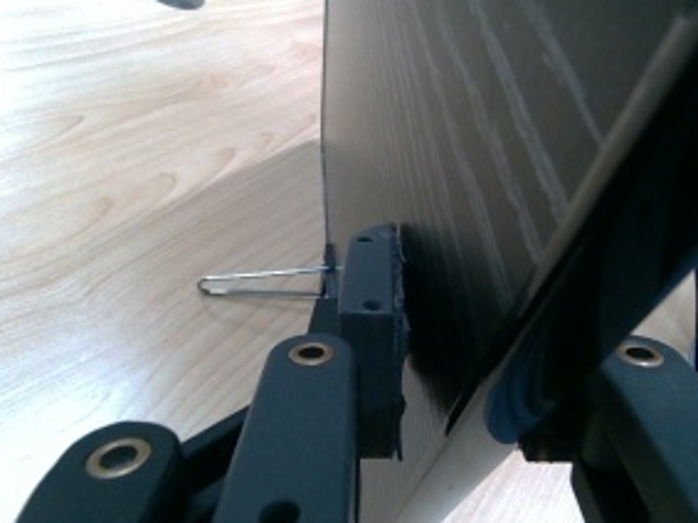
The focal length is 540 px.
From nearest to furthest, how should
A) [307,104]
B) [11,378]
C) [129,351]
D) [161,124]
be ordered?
[11,378] < [129,351] < [161,124] < [307,104]

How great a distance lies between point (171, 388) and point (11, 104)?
0.20 meters

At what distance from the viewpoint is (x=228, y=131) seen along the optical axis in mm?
377

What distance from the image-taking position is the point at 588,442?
7.4 cm

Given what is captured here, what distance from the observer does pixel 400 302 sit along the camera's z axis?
0.310ft

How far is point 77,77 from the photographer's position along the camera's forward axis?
0.35m

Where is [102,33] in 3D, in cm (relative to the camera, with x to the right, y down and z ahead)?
(-17.2, -16.0, 38.7)

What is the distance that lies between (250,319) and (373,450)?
216 millimetres

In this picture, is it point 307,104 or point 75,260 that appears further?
point 307,104

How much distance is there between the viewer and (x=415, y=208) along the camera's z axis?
103mm

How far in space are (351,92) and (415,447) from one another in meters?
0.17

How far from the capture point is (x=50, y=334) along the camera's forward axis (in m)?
0.26

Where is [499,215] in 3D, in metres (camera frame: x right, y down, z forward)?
(0.018, -0.005, 0.063)

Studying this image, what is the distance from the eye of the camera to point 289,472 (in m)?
0.06

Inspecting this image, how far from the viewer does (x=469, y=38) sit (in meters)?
0.07

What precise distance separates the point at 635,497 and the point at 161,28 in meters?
0.44

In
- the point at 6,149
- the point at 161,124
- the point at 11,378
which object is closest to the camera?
the point at 11,378

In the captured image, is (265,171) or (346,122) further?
(265,171)

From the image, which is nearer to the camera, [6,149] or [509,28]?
[509,28]

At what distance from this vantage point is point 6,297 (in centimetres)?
25.8

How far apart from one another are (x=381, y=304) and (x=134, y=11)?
1.369ft

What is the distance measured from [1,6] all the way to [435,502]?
41.7 centimetres

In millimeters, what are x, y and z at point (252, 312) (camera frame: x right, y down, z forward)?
(-52, 28, 301)
